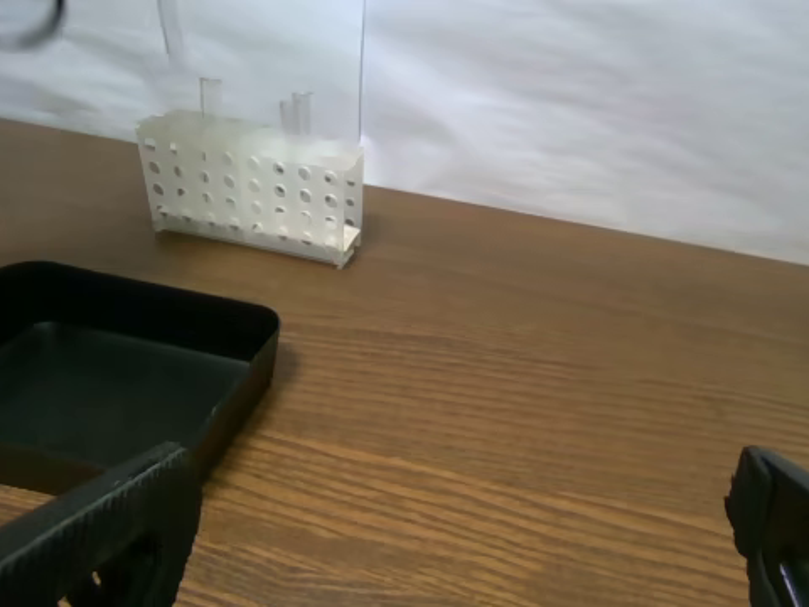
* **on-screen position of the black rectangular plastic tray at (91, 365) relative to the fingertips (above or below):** Above
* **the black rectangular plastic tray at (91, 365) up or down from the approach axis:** Down
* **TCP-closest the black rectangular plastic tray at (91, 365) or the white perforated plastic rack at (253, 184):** The black rectangular plastic tray
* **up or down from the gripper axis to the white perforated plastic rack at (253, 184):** Down
